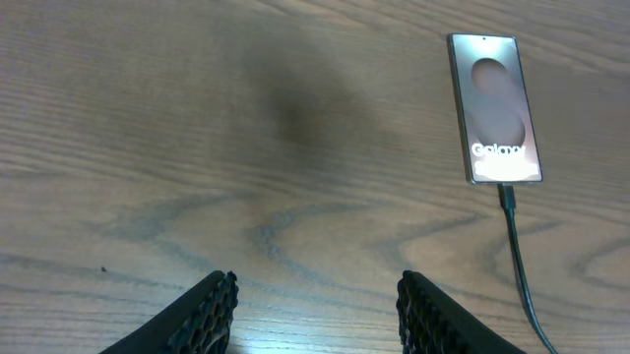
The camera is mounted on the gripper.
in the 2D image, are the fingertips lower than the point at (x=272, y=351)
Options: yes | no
no
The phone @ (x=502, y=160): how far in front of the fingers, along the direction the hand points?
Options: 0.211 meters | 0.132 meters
0.211 meters
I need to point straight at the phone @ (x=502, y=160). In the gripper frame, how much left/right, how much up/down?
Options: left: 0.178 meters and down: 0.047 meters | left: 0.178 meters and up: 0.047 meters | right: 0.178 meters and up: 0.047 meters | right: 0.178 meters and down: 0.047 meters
right: 0.178 meters and down: 0.047 meters
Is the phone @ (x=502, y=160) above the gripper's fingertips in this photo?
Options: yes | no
yes
